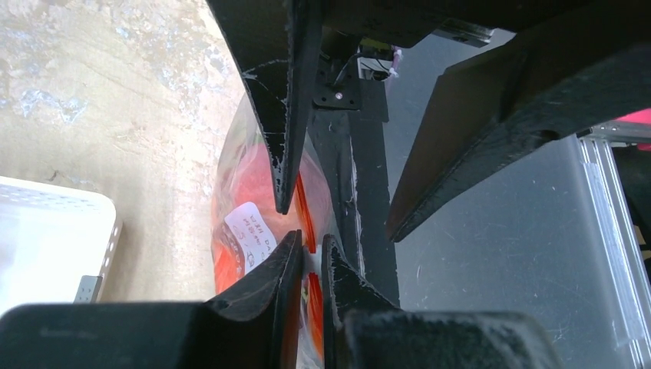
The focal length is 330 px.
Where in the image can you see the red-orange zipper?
[305, 209]

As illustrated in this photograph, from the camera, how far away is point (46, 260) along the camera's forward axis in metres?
0.316

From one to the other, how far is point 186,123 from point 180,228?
0.126 meters

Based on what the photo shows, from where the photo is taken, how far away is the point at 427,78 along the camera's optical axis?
522 millimetres

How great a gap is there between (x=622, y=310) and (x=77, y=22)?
34.67 inches

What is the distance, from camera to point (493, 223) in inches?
19.43

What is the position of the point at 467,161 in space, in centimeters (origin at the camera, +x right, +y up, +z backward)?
(4.1, 0.7, -9.7)

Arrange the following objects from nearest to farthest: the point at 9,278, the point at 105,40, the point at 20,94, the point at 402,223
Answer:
the point at 402,223 < the point at 9,278 < the point at 20,94 < the point at 105,40

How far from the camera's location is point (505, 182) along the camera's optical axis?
1.708 ft

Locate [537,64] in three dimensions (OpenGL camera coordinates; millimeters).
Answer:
(47, 27, -74)

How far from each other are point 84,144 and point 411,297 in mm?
419

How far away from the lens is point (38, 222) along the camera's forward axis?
0.321 metres

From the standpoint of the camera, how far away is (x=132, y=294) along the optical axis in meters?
0.335

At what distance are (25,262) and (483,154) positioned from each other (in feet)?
1.327

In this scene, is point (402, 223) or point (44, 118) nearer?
point (402, 223)

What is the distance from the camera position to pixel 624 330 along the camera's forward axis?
525 mm

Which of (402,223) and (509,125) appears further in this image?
(402,223)

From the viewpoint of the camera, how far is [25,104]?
0.347m
